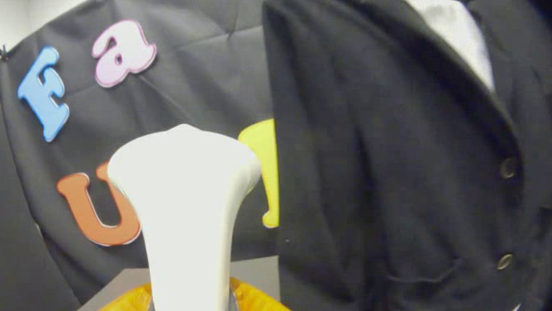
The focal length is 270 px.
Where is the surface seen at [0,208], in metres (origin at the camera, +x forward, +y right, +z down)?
(0.437, -0.773, 0.164)

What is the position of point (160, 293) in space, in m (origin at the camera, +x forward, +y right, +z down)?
(0.094, -0.046, 0.070)

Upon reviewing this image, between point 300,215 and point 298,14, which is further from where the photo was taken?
point 300,215

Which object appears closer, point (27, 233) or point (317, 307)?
point (317, 307)

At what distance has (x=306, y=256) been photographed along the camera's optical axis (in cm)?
31.8

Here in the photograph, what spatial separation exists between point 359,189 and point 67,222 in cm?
82.4

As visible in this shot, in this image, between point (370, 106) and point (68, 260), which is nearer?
point (370, 106)

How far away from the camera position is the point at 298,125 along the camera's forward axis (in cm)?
27.6

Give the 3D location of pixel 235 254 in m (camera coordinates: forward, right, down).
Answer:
(0.685, -0.101, 0.312)

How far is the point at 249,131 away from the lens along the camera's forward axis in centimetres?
66.7

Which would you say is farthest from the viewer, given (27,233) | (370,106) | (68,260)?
(68,260)

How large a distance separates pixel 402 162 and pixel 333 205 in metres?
0.09

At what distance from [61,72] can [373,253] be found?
0.90 meters

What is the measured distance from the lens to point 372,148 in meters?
0.23

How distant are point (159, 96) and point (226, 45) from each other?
0.23m

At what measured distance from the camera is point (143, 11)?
59.0 cm

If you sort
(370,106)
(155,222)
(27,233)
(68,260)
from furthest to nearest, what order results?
(68,260) > (27,233) > (370,106) > (155,222)

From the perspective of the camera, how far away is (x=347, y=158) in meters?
0.26

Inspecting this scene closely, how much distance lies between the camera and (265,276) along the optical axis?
18.03 inches

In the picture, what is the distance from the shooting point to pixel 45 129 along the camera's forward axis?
22.55 inches

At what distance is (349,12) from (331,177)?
0.635ft

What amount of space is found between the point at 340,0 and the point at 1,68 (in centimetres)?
105.0

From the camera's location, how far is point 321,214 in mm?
285
